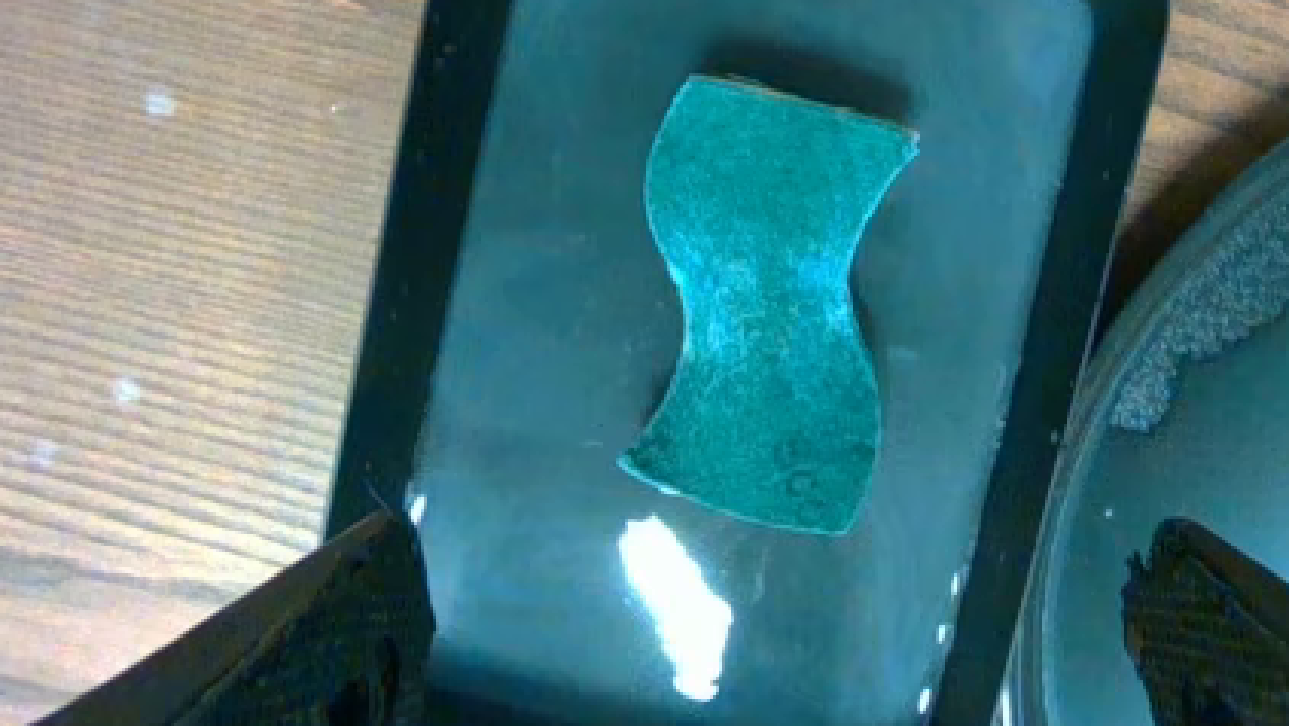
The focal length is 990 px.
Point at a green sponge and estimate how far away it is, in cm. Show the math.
Pixel: (769, 346)
Endpoints: (734, 518), (791, 95)
Span in the image = √((791 − 734)² + (518 − 95)²) = 427 px
Physical span ≈ 11.9 cm
Distance from the camera = focal length × physical span ÷ span in the image = 990 × 11.9 ÷ 427 = 27.6 cm
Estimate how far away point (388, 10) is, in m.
0.30
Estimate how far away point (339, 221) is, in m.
0.30
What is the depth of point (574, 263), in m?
0.30
